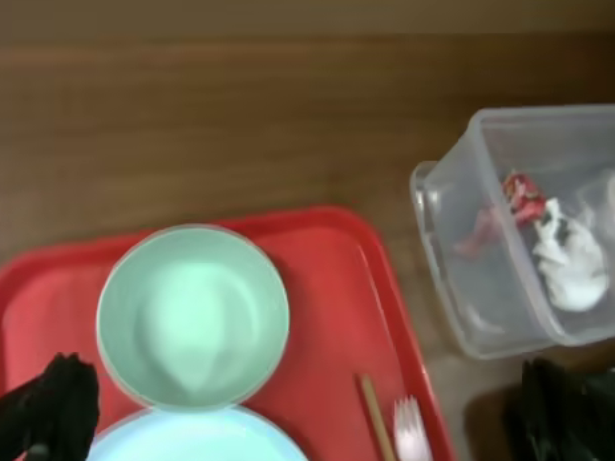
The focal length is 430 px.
The distance from the camera to the red tray seen at (x=336, y=296) comes out to 36 cm.
The estimated depth of the point at (x=412, y=379) from the camera is 34 cm.
The estimated distance from the red tray seen at (x=336, y=296) to the pale green bowl seen at (x=193, y=316) is 12 cm.
